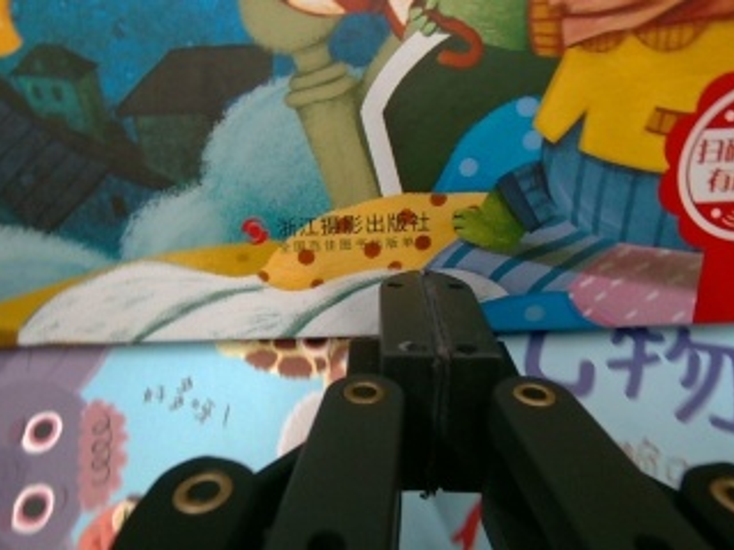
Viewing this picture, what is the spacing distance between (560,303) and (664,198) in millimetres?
30

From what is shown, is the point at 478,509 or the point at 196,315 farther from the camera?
the point at 196,315

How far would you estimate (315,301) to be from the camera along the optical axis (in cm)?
11.5

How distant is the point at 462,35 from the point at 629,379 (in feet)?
0.26

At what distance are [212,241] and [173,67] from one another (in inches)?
1.46

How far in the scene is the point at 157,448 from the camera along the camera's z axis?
0.344 feet

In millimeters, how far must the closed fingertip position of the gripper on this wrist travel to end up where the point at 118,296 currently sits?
69

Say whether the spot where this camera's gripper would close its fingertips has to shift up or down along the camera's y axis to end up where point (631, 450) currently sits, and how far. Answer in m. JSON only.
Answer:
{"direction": "down", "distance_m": 0.026}

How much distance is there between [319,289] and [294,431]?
0.104ft

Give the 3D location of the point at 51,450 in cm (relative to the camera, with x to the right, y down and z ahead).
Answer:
(-6.8, 3.8, 10.7)

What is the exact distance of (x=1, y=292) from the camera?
12.0 centimetres

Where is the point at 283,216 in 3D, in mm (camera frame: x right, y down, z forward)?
(-19, -13, 111)

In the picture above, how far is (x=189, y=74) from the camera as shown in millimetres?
101

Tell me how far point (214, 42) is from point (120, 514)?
0.314 ft

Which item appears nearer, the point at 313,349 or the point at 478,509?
the point at 478,509

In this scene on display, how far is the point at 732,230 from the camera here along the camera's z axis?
0.335 ft

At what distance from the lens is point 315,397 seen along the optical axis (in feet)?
0.35

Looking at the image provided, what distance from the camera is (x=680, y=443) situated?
0.10 metres

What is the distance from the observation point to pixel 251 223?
11.2 centimetres

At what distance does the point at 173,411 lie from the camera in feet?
0.36

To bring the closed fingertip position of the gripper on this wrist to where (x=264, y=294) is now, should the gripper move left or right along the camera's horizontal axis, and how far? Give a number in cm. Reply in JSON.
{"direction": "left", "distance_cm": 3.3}

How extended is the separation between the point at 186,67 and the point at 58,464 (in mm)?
87

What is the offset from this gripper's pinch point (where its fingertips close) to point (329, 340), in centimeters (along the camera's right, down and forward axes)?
(-1.8, 0.6, 0.2)

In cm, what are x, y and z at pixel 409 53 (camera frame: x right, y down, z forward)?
(0.8, -4.3, 9.7)
